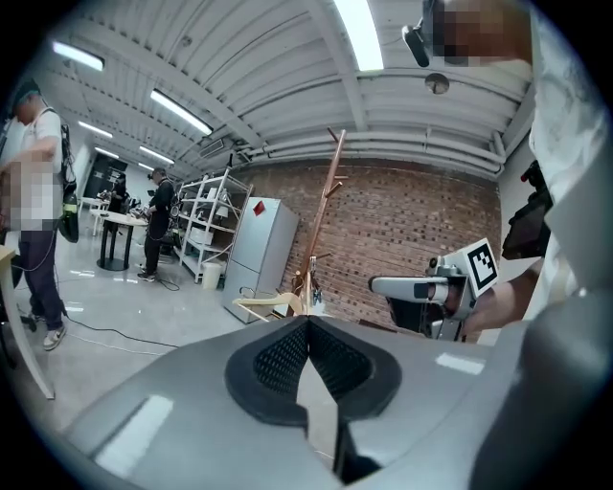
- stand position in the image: [319, 215]
